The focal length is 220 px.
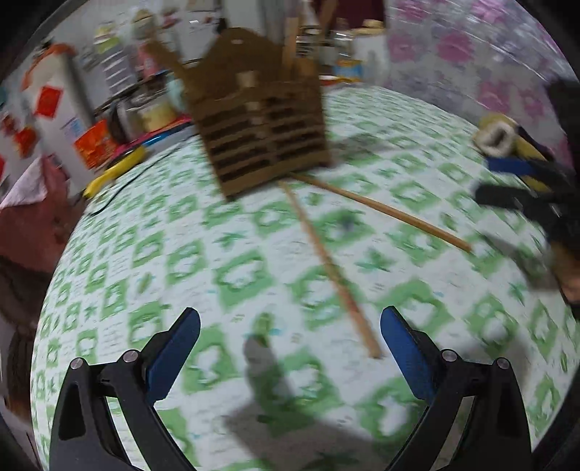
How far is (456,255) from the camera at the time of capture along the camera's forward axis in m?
0.15

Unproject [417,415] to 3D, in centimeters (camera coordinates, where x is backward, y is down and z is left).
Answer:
(-8.3, 9.5, -7.1)

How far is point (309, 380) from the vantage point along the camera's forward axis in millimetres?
113

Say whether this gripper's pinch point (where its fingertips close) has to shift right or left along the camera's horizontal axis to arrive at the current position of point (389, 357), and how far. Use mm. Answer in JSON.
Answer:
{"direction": "right", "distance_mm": 59}

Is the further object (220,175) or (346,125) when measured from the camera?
(346,125)

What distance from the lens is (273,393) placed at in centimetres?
11.0

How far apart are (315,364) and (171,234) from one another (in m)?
0.20

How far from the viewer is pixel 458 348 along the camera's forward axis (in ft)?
0.34

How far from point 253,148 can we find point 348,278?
6.36 inches

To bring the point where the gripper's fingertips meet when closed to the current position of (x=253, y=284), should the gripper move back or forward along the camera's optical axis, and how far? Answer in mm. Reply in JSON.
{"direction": "forward", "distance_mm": 34}

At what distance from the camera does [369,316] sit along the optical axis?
134mm

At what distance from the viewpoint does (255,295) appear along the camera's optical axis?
0.16 meters

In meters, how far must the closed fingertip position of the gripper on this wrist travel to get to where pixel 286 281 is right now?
0.03

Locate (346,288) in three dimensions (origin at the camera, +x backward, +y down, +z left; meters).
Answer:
(-0.150, 0.028, -0.039)

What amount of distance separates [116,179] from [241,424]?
64.8 cm

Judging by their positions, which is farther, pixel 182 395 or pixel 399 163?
pixel 399 163

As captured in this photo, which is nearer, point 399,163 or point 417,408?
point 417,408

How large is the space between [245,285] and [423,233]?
6.17 inches

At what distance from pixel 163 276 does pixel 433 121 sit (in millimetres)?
537

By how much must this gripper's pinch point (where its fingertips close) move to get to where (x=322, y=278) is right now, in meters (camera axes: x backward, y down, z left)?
(-0.029, -0.013, -0.023)

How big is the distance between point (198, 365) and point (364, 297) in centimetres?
12.2

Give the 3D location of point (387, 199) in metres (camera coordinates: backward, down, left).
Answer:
(-0.205, -0.048, -0.096)

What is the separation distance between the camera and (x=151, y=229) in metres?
0.24

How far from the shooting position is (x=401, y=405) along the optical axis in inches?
3.59

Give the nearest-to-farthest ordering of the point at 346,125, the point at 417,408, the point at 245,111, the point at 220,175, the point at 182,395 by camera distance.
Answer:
the point at 417,408 < the point at 182,395 < the point at 245,111 < the point at 220,175 < the point at 346,125

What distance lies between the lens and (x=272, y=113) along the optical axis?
199 millimetres

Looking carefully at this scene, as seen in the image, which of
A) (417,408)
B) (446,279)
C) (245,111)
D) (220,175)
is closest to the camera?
(417,408)
